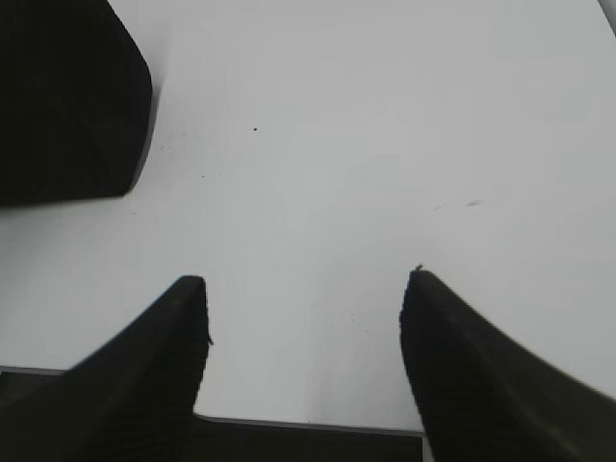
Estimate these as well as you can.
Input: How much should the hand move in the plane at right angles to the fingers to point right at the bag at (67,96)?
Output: left 16.9cm, up 0.7cm
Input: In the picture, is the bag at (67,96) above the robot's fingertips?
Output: yes
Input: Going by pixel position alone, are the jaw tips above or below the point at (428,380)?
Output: above
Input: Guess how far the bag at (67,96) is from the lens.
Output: 34.9cm
